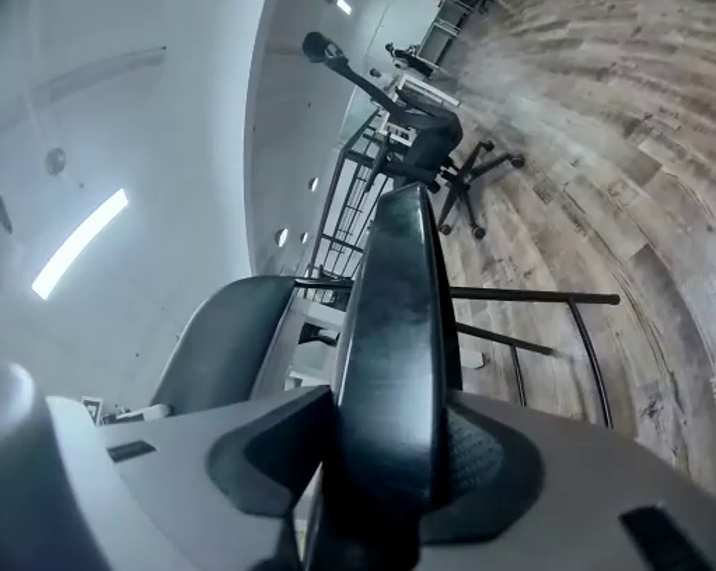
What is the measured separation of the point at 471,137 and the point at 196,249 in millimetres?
5135

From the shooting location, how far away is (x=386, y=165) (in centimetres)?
89.1

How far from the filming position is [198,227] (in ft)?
11.37

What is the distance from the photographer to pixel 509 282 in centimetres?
74.0

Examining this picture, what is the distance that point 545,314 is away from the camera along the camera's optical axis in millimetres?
547

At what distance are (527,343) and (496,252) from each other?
473 mm

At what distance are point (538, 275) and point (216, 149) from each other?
140.40 inches

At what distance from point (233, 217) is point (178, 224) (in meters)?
1.42

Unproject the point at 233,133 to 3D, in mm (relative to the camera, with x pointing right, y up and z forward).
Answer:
(-1584, 1912, 2134)

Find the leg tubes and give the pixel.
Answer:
(541, 297)

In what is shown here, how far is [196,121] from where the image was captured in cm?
196.9

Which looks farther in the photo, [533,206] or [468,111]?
[468,111]

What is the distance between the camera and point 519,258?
28.45 inches

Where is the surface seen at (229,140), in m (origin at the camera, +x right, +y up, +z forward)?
(-1.681, 1.873, 2.209)

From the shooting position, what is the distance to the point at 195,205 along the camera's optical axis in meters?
3.06

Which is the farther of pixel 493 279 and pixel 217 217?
pixel 217 217

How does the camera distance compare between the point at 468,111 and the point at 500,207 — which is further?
the point at 468,111

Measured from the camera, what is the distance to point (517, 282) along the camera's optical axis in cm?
69.9
